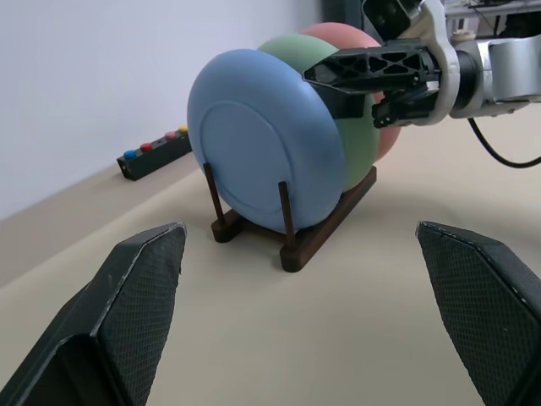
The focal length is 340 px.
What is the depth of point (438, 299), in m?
0.091
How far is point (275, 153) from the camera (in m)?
0.293
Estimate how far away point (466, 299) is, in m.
0.077
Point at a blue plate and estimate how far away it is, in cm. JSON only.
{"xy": [264, 128], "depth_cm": 28.7}
